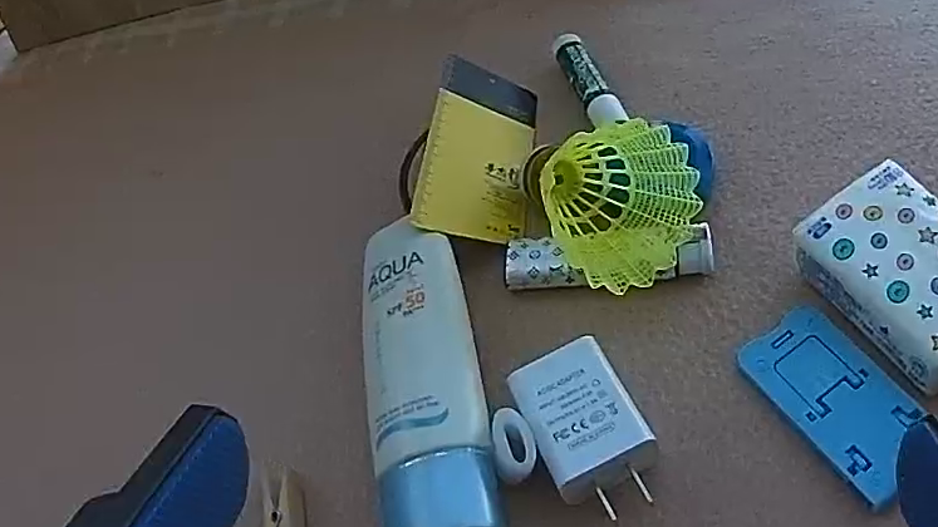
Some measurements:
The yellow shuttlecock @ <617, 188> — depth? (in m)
I'd estimate 0.292 m.

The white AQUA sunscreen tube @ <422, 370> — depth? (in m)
I'd estimate 0.262 m.

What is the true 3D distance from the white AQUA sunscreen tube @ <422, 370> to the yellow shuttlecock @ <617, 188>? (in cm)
approx 9.8 cm

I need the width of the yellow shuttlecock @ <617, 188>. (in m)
roughly 0.058 m

